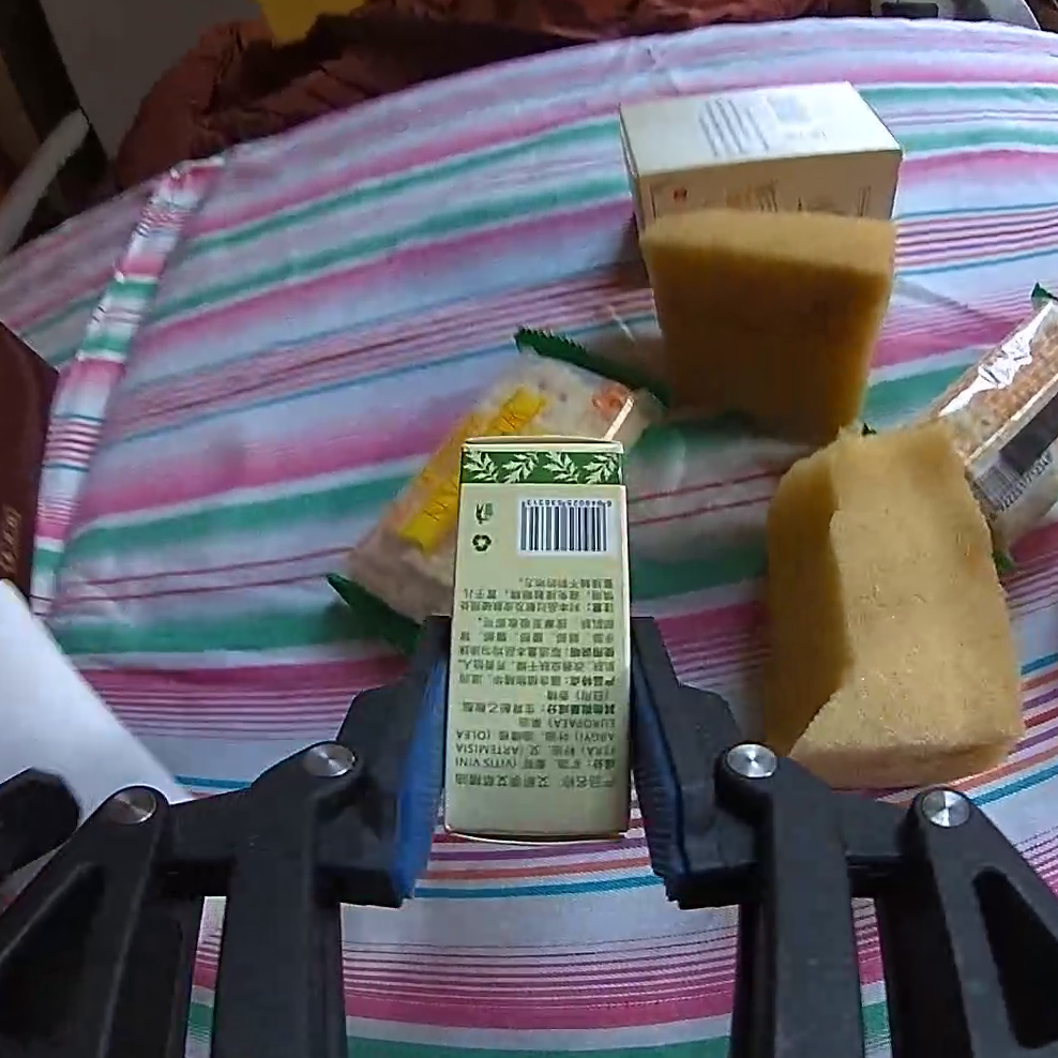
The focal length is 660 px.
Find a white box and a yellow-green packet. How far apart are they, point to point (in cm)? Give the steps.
White box: at (798, 144), depth ≈ 19.4 cm
Yellow-green packet: at (537, 729), depth ≈ 10.0 cm
Difference in the image plane ≈ 17.6 cm
Depth difference = 19.4 - 10.0 = 9.4 cm
Straight-line distance = √(difference in the image plane² + depth difference²) = √(17.6² + 9.4²) = 20.0 cm
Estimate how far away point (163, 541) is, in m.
0.231
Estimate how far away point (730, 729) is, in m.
0.088
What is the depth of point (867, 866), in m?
0.063
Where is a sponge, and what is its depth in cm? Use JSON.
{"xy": [768, 303], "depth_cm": 17.0}
